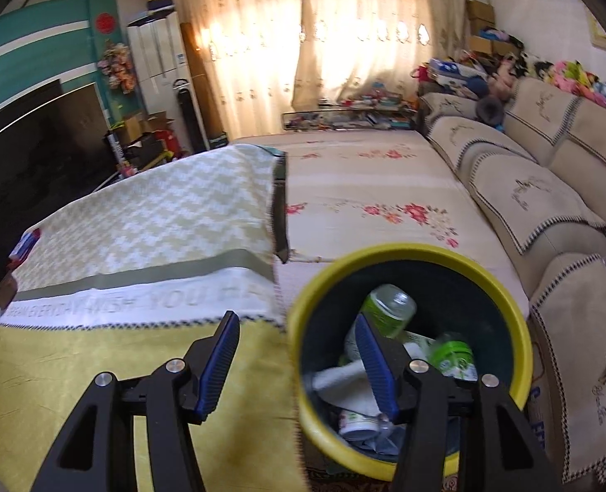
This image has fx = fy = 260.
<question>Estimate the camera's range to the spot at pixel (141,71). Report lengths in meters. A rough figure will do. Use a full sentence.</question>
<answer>The spot at pixel (141,71) appears at a camera distance of 1.62 m.</answer>
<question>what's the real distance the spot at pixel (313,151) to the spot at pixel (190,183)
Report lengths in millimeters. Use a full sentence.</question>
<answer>As the crow flies, the spot at pixel (313,151) to the spot at pixel (190,183) is 1578 mm.</answer>
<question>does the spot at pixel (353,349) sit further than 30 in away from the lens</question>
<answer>nope</answer>
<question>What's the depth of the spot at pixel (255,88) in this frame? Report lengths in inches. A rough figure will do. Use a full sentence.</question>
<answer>From the lens, the spot at pixel (255,88) is about 90 in away.</answer>
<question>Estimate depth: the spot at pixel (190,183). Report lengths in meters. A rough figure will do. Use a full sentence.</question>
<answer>The spot at pixel (190,183) has a depth from the camera of 0.34 m.</answer>
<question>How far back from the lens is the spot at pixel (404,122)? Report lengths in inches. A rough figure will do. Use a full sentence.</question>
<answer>The z-distance from the camera to the spot at pixel (404,122) is 79 in.</answer>
